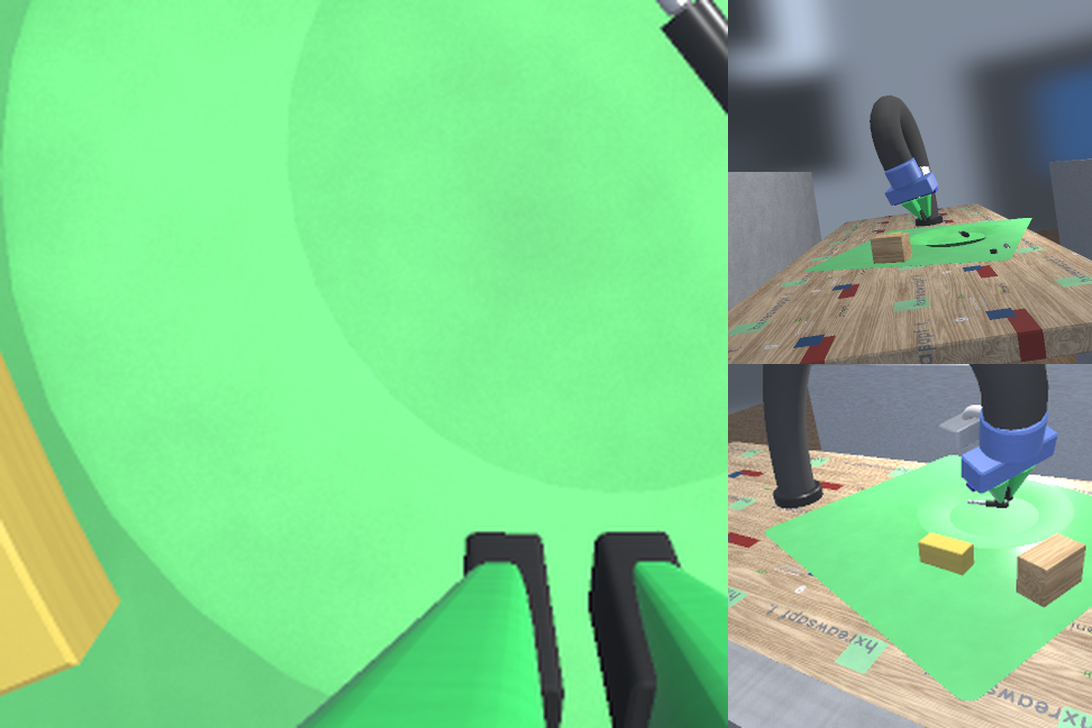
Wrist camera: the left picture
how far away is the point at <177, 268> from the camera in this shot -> 136 mm.
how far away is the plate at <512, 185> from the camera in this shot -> 145 mm.
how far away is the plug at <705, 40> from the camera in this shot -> 135 mm.
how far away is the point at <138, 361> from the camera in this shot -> 134 mm.
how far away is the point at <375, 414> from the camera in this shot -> 145 mm.
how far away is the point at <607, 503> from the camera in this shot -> 149 mm.
